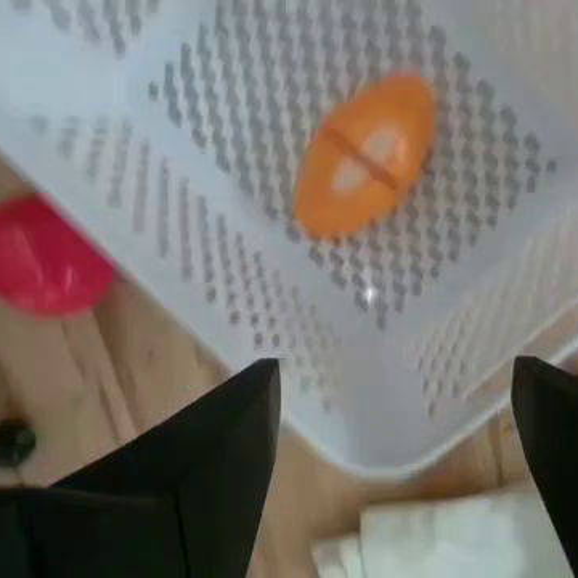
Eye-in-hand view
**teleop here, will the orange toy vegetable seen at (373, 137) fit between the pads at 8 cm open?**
yes

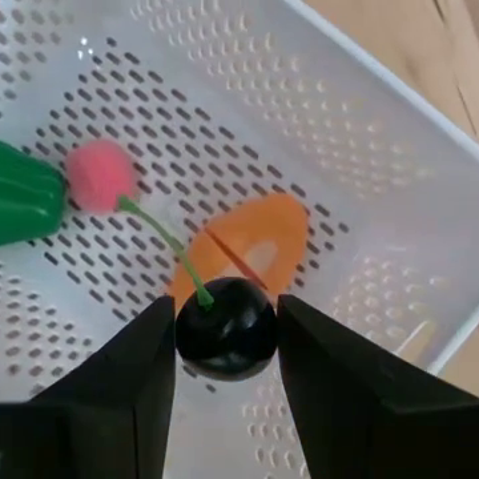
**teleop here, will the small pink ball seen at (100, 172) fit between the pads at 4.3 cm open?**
yes

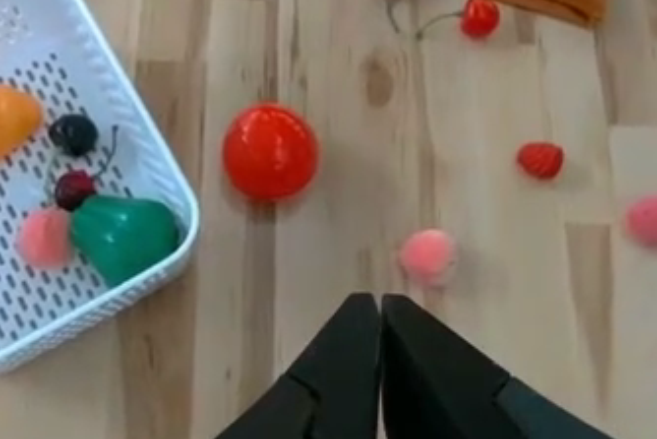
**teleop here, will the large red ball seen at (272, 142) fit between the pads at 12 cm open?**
yes

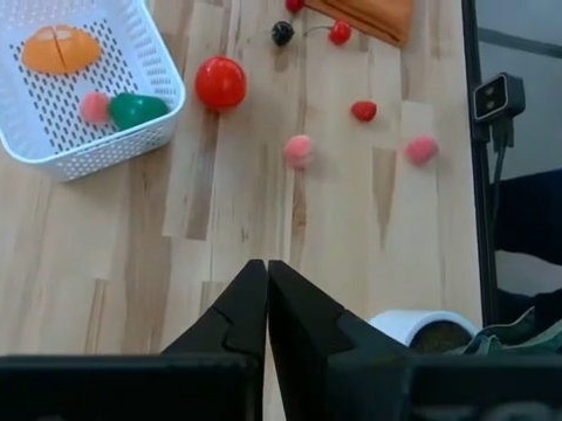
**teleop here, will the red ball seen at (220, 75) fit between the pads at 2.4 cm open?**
no

